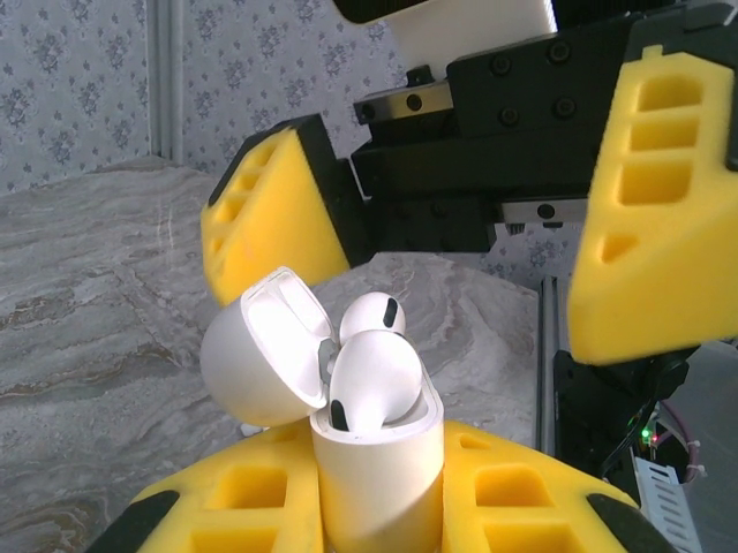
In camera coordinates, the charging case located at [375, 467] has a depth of 63 mm.
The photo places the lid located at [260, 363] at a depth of 62 mm.
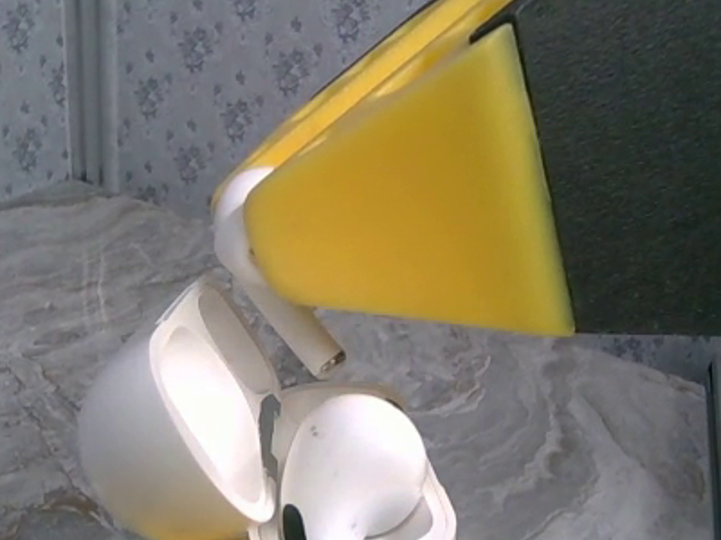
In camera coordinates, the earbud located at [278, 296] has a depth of 95 mm.
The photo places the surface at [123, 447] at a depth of 61 mm.
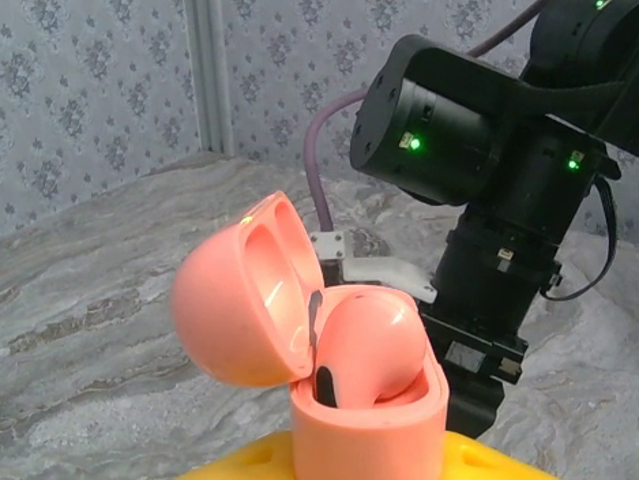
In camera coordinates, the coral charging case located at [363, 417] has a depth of 68 mm.
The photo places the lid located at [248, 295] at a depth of 71 mm.
